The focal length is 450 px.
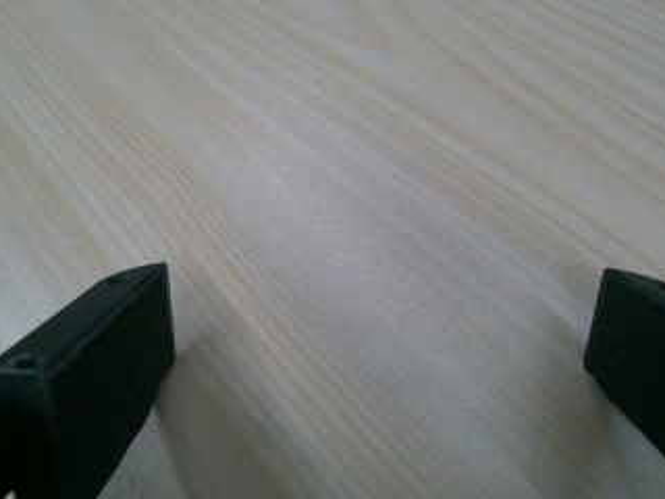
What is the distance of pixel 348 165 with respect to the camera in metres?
0.122

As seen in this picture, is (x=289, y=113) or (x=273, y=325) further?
(x=289, y=113)

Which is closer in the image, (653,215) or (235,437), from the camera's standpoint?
(235,437)

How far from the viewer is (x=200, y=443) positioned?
0.296 ft

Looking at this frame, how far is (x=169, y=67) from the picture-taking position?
140mm

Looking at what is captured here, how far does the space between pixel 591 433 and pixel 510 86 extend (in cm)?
9.8

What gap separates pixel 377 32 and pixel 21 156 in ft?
0.370

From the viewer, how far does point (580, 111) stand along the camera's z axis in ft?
0.429

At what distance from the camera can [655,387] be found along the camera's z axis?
0.073 metres

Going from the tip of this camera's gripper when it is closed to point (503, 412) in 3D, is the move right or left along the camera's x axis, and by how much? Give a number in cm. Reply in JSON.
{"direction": "right", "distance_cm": 2.6}

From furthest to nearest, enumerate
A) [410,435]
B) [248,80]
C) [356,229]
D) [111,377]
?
[248,80] > [356,229] > [410,435] > [111,377]

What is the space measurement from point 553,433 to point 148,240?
10.1 cm

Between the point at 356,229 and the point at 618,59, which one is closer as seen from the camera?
the point at 356,229

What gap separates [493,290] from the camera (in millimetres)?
105

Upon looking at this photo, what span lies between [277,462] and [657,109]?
5.57 inches

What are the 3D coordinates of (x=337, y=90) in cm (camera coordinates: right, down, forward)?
(0.2, -4.8, 13.5)

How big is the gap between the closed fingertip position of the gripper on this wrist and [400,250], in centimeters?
1.1

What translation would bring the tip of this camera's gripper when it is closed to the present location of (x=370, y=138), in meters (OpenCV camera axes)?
(0.002, -0.040, 0.014)

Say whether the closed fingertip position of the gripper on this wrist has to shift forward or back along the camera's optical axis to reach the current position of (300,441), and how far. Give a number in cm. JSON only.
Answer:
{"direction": "back", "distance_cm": 2.2}

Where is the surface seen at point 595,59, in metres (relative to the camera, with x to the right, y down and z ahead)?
(0.083, -0.060, 0.141)

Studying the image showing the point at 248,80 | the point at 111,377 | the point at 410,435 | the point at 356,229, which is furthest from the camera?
the point at 248,80

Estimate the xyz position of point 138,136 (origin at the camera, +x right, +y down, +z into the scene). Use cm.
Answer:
(-5.5, -3.2, 12.7)

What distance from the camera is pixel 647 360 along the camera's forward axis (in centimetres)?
7.4

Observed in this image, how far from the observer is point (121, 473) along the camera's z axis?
0.287ft

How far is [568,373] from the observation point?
9.6 centimetres

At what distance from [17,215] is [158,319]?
6.8 centimetres

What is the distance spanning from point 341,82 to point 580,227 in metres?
0.078
